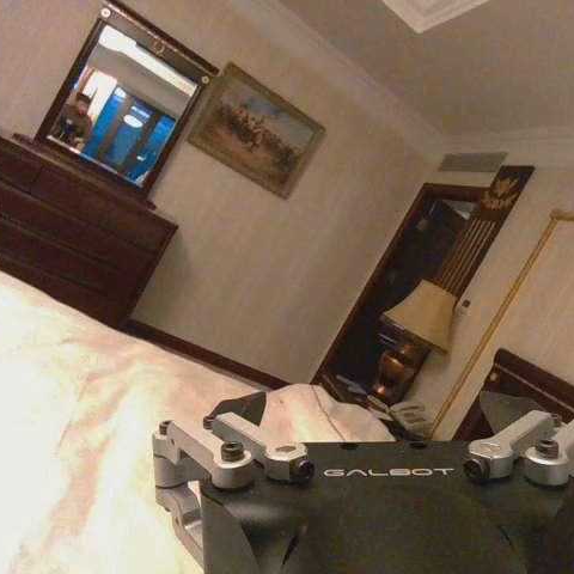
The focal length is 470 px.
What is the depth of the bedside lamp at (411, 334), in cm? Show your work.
True size ≈ 59.7 cm
Opposite edges: (378, 371), (450, 293)
Size in pixels = sqrt((450 - 378)^2 + (371 - 293)^2) = 106 px
Depth = focal length * true size / size in pixels = 470 * 59.7 / 106 = 264.7 cm
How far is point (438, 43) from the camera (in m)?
2.562
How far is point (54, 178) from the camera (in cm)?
248.3
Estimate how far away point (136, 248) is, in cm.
272.1
